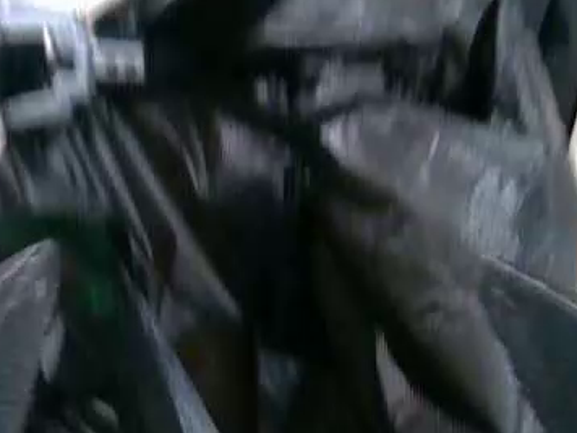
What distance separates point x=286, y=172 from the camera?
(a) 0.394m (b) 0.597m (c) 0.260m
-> c
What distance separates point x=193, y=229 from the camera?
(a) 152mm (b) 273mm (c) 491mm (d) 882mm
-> b
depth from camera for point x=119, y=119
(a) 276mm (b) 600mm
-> a
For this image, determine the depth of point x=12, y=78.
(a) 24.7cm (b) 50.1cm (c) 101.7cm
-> a
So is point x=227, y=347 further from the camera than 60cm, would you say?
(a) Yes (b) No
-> b
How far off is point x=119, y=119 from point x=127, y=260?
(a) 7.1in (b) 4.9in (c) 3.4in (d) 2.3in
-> d
